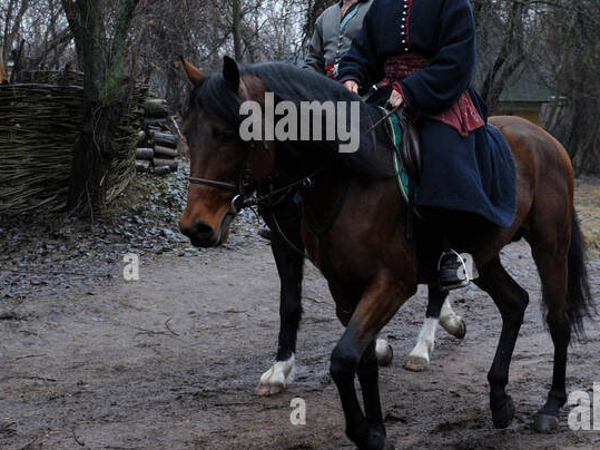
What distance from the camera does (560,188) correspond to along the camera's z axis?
631cm

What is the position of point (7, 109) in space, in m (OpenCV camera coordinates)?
(-3.98, -1.57, 11.82)

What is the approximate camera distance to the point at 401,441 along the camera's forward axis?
5.45 meters

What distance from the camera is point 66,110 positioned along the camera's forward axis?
12.3 metres

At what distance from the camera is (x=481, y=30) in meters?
17.0

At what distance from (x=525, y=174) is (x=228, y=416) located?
2.60m

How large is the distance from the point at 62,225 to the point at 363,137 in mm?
8214

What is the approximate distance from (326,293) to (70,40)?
12.5 m

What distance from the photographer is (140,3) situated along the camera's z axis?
12939 millimetres

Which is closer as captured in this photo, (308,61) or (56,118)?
(308,61)

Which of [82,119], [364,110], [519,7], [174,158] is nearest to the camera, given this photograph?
[364,110]

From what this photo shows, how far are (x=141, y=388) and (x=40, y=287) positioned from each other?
352 cm

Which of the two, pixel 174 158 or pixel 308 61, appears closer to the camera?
pixel 308 61

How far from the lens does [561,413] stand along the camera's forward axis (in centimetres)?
597

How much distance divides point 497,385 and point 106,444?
8.16ft

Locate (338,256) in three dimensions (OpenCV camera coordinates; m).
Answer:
(0.21, 0.17, 4.74)

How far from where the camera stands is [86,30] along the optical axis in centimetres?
1183

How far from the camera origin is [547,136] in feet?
21.3

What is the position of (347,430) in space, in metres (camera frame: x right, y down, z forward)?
(0.24, 1.05, 4.54)

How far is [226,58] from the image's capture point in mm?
3951

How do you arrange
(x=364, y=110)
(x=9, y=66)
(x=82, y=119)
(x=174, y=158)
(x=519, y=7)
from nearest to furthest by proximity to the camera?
(x=364, y=110), (x=82, y=119), (x=519, y=7), (x=174, y=158), (x=9, y=66)

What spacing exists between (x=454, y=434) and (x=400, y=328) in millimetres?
3163

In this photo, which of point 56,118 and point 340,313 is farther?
point 56,118
